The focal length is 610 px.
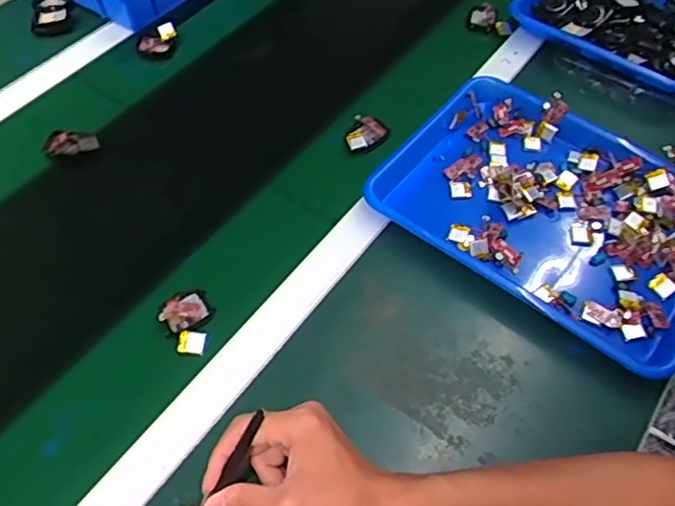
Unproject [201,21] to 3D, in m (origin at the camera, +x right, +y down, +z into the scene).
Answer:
(-0.185, -0.315, 0.842)

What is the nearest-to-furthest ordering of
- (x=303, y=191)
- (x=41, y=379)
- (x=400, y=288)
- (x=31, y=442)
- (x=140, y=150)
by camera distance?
1. (x=31, y=442)
2. (x=400, y=288)
3. (x=303, y=191)
4. (x=140, y=150)
5. (x=41, y=379)

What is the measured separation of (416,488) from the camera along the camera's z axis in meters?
0.428

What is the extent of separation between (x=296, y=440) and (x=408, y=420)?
129mm

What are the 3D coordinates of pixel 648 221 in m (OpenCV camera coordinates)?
(0.312, -0.031, 0.608)

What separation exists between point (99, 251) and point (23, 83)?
220 millimetres

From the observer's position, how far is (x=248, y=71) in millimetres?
1242

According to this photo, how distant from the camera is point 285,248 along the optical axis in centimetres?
71.0

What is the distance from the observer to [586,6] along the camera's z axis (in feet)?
2.584

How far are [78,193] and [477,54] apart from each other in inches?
21.39

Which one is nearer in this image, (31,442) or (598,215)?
(31,442)

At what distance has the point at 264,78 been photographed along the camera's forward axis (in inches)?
48.88

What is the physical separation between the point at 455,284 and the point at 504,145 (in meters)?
0.196

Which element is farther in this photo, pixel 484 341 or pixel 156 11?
pixel 156 11

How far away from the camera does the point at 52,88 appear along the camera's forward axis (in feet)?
2.469

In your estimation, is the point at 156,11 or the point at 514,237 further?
the point at 156,11

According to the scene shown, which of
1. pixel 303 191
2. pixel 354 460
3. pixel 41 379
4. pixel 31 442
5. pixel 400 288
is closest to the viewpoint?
pixel 354 460

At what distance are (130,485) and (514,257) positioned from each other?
0.402 meters

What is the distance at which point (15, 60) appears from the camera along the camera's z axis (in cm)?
77.7

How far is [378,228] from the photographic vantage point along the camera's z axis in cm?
60.6

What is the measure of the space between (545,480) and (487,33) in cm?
59.2

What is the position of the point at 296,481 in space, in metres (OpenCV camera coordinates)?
(-0.027, 0.155, 0.416)

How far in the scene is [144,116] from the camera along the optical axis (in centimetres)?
73.5
